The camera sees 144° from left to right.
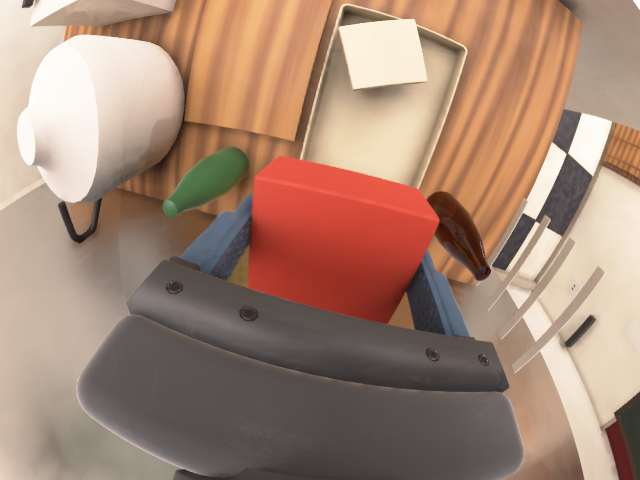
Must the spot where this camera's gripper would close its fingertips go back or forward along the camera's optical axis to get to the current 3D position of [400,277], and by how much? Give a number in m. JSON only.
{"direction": "back", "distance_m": 0.021}

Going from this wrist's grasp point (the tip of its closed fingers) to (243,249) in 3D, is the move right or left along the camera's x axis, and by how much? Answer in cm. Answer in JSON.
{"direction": "left", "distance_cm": 4.9}

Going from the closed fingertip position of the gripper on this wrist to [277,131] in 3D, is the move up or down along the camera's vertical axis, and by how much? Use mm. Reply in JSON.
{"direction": "up", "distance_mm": 176}

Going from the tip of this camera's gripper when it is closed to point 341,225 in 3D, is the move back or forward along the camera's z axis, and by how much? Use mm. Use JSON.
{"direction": "back", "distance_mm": 33}

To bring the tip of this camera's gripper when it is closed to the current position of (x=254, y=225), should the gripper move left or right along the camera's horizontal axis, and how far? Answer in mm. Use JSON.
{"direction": "left", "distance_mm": 43}

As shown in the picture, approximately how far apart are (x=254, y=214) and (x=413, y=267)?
3.35 inches

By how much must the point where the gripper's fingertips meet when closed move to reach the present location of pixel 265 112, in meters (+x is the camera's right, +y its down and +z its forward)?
(-0.100, -0.206, 0.229)

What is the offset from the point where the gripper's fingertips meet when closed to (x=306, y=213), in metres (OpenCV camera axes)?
(-0.016, -0.007, -0.035)

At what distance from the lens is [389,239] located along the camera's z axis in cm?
12.0

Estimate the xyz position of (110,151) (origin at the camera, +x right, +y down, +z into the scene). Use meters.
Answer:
(-0.282, -0.119, 0.248)

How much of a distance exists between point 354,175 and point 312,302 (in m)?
0.077

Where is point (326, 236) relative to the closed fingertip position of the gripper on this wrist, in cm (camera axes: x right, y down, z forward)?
(-0.7, 0.3, -3.0)

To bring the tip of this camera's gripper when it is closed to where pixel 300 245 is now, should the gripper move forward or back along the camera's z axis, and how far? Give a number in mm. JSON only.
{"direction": "back", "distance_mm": 25}

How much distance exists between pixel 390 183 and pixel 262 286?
96mm

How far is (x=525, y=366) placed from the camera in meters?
0.350

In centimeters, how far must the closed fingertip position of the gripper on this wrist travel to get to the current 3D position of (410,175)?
32.2

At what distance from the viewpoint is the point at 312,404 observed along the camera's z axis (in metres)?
0.043

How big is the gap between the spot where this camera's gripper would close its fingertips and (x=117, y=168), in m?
0.342

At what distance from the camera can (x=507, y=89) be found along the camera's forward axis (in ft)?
1.014

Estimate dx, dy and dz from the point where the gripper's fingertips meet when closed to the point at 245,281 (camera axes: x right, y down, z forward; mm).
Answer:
(-129, 71, 241)
